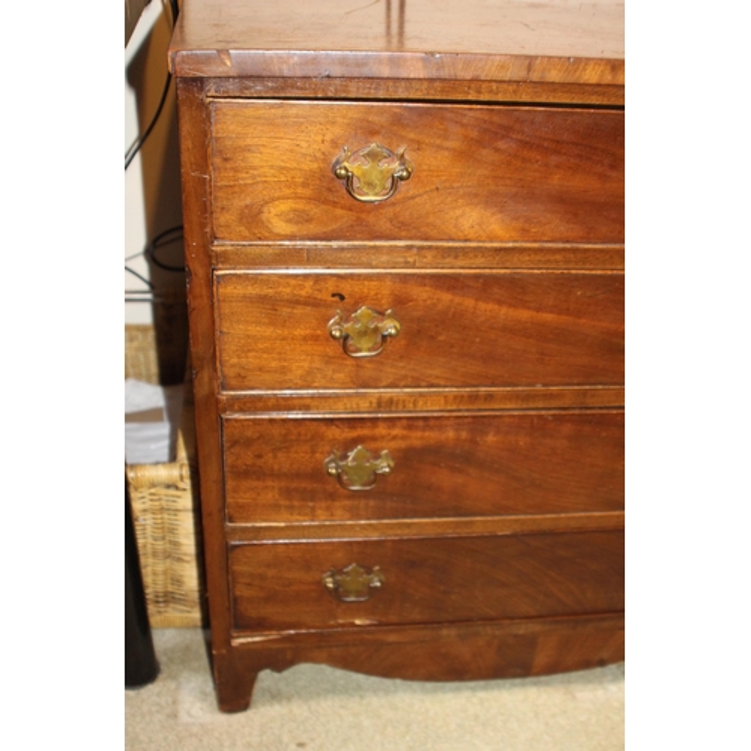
Question: I want to know how far the drawer @ [442, 179] is from the camera. [meters] No need to be exact. Reply in plain English.
Answer: About 1.6 m.

Question: The wood edge moulding @ [389, 68] to the escutcheon @ [373, 171], how far, in meters? No need to be exact. Reply in plain English.
Answer: Around 0.1 m.

Question: Estimate the camera's range to the bottom drawer @ [425, 579]. [meters] No need to be exact. Reply in plain English.
Answer: Around 1.8 m.

Question: Looking at this photo, what's the depth of the escutcheon @ [373, 171], in meters? No need to be exact. Reply in plain English.
Answer: 1.5 m, roughly.

Question: Which is nearer to the camera, would you say: point [311, 619] or the wood edge moulding @ [389, 68]? Reply in plain English.
Answer: The wood edge moulding @ [389, 68] is closer to the camera.

